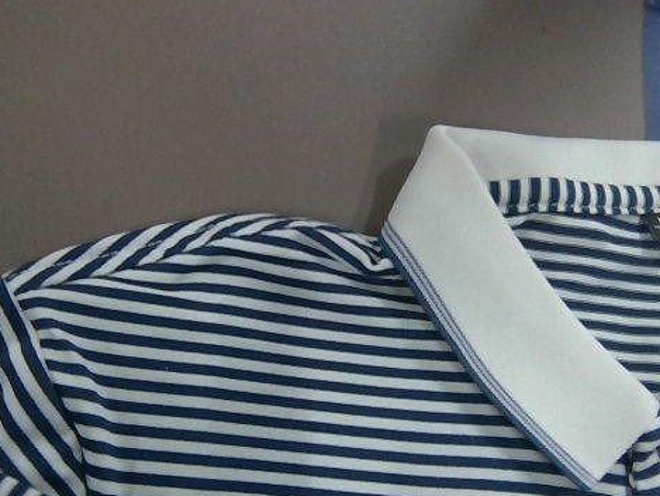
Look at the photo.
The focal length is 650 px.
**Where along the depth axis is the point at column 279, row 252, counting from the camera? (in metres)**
About 0.199 metres

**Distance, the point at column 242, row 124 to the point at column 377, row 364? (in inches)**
About 3.5 inches

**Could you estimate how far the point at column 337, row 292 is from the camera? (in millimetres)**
About 205 millimetres

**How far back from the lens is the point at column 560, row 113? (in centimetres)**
About 25.4 centimetres

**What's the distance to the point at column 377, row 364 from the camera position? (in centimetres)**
About 20.3 centimetres

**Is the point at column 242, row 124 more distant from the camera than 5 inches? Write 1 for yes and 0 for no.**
1

